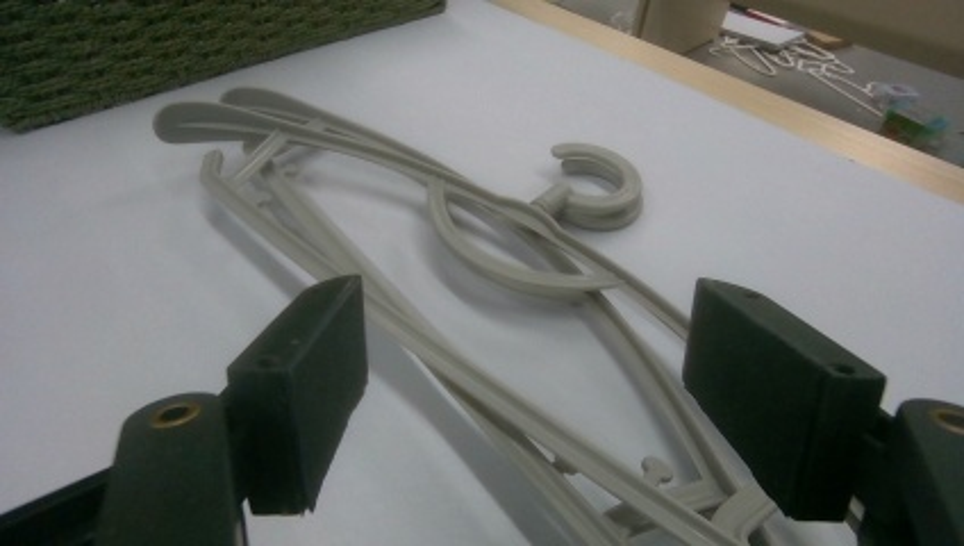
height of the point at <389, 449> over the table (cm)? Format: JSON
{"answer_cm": 0.0}
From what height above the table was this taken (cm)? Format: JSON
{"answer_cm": 19.4}
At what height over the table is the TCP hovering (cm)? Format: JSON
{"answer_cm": 10.7}
